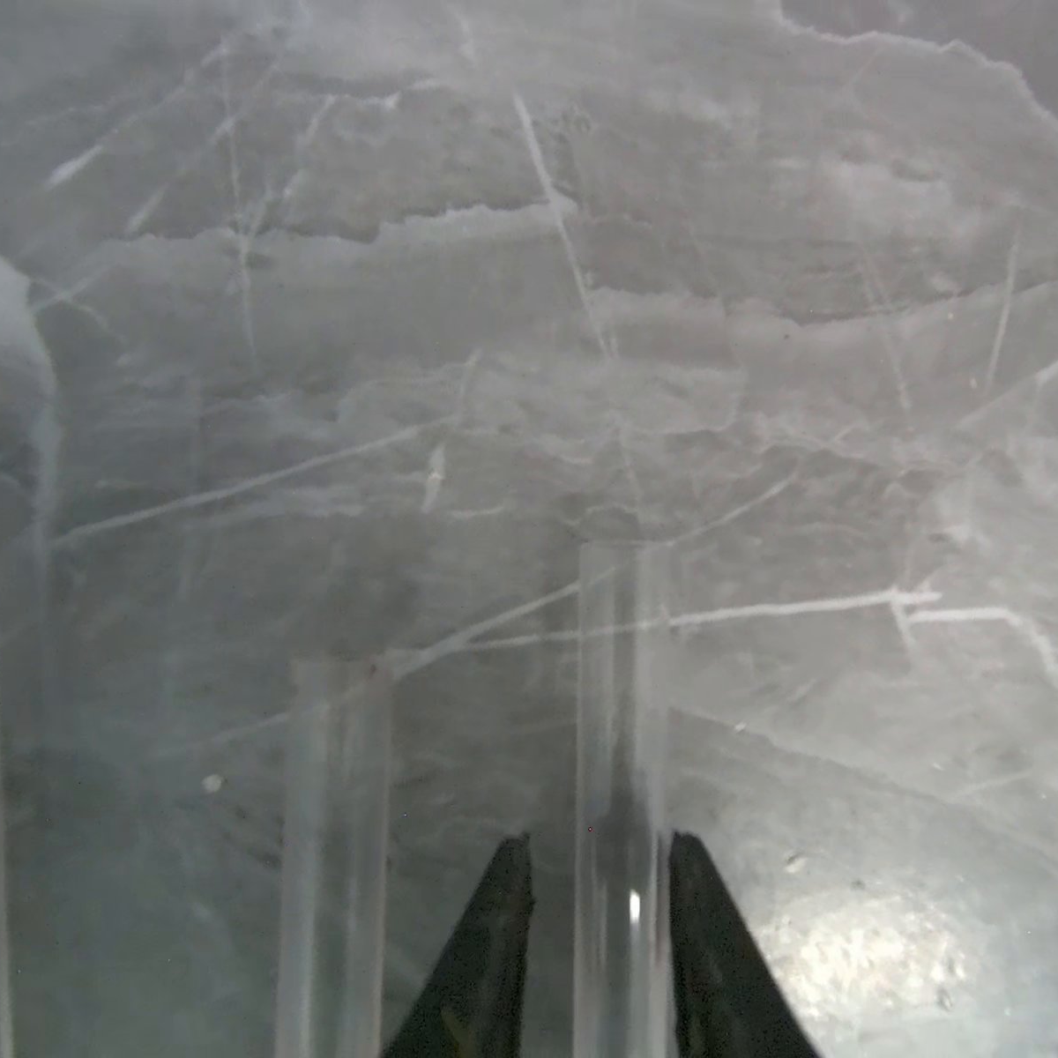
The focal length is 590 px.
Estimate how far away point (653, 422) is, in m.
0.110
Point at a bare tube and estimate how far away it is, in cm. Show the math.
Pixel: (629, 641)
Endpoints: (577, 800), (664, 801)
Size in the image = sqrt((664 - 577)**2 + (801 - 800)**2) = 87 px
True size ~ 1.5 cm
Depth = focal length * true size / size in the image = 590 * 1.5 / 87 = 10.2 cm
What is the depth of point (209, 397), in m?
0.106
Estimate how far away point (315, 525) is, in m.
0.105
